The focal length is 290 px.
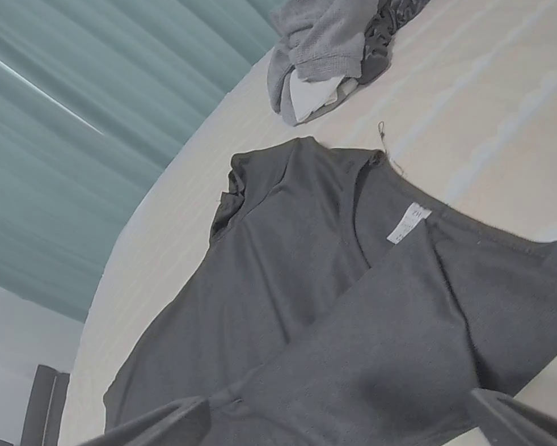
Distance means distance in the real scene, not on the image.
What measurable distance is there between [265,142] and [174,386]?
38.9 cm

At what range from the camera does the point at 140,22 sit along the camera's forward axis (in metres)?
1.228

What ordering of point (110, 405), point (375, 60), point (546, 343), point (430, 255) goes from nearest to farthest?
point (546, 343) → point (430, 255) → point (375, 60) → point (110, 405)

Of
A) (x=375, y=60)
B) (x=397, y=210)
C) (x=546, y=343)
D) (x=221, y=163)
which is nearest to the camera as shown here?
(x=546, y=343)

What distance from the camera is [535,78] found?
0.163 metres

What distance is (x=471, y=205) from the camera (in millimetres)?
161

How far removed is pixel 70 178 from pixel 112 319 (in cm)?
119.8

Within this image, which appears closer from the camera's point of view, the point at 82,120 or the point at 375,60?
the point at 375,60

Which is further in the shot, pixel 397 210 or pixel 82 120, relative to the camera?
pixel 82 120

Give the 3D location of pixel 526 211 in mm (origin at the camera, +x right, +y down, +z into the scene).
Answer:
(139, -10, 130)

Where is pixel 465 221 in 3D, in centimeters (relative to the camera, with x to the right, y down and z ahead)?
(11.4, -0.3, 15.7)

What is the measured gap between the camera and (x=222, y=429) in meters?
0.215

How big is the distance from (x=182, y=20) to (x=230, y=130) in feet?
3.028

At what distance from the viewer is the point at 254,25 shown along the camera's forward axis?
132.4 cm

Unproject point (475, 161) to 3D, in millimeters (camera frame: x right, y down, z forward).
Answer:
(134, -46, 174)

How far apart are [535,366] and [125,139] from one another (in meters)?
1.807

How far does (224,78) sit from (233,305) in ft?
4.714

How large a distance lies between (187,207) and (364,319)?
0.578 meters

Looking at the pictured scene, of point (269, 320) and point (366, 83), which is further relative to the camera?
point (366, 83)

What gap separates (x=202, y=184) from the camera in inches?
26.75

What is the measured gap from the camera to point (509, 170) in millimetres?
150

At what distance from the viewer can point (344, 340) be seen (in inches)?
6.71

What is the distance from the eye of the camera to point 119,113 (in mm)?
1454
